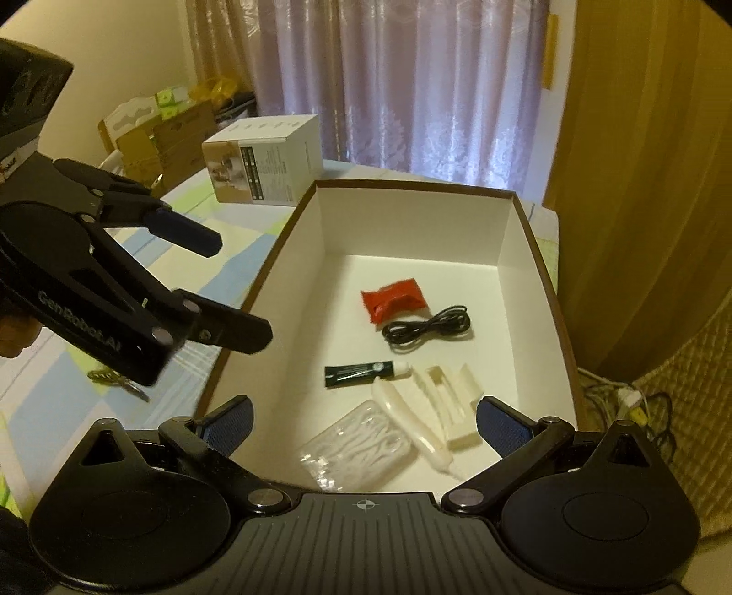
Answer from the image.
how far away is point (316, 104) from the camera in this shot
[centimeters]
Roughly 137.1 cm from the viewpoint.

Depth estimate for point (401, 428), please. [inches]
I'd say 11.1 in.

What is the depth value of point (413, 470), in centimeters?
It's roughly 27.2 cm from the lens.

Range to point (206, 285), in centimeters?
44.8 cm.

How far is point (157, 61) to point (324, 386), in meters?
Around 2.087 m, point to point.

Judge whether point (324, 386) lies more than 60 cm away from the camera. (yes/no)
No.

